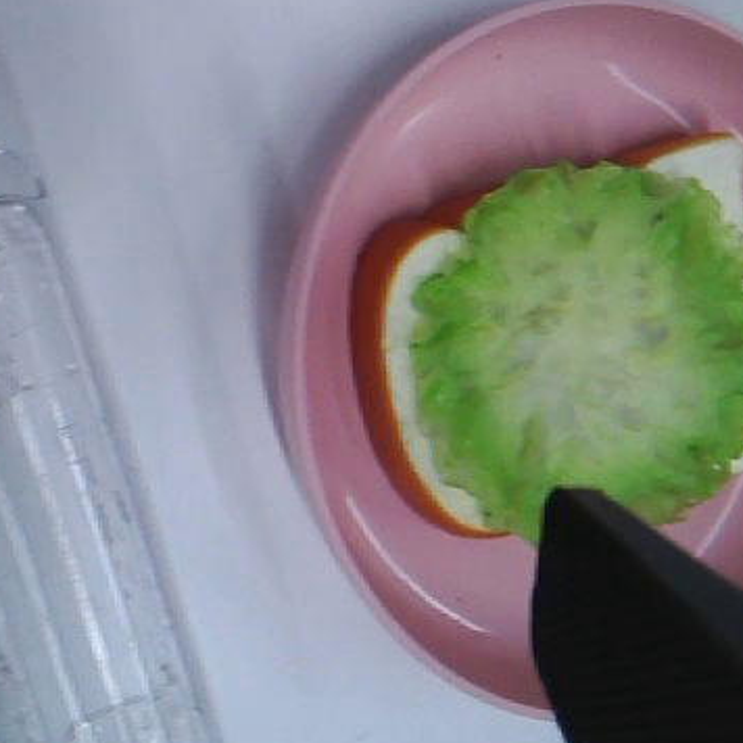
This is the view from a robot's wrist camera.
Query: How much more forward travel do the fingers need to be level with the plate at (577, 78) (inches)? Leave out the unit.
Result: 8
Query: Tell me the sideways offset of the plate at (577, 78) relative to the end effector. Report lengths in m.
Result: right by 0.11
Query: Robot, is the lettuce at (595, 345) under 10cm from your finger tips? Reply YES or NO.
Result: NO
